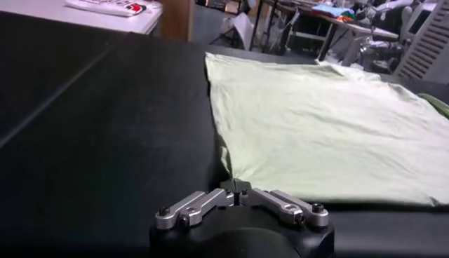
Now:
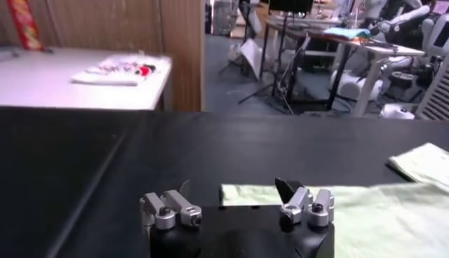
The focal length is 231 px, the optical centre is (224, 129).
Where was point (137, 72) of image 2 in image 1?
[128, 7]
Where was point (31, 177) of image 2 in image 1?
[35, 55]
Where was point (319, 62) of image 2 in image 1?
[309, 46]
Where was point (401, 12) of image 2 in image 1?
[388, 1]
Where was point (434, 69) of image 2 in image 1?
[403, 51]
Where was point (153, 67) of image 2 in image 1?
[144, 7]
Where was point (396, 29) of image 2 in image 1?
[382, 18]
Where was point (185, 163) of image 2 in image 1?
[166, 65]
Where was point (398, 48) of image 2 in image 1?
[375, 28]
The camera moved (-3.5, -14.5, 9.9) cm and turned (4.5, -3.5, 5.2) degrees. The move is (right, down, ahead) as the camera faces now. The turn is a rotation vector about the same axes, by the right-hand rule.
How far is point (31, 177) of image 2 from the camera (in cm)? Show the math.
In image 1: (35, 55)
Lens distortion: small
With the camera's turn undone = (35, 55) rotated by (-4.5, 3.5, -5.2) degrees = (56, 93)
Disparity in y = 93 - 177 = -84 px
Pixels from centre = 93 - 129 = -36 px
Depth = (focal length · move down - pixels from centre · move ahead) / disparity = (231 · (-14.5) - (-36) · 9.9) / (-84) = (-3349.5 - (-356.4)) / (-84) = -2993.1 / (-84) = 35.6 cm
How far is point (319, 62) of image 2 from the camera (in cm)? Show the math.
In image 1: (309, 46)
Lens distortion: small
With the camera's turn undone = (309, 46) rotated by (-4.5, 3.5, -5.2) degrees = (316, 56)
Disparity in y = 56 - 62 = -6 px, too small to triangulate
Depth ≈ 387.8 cm
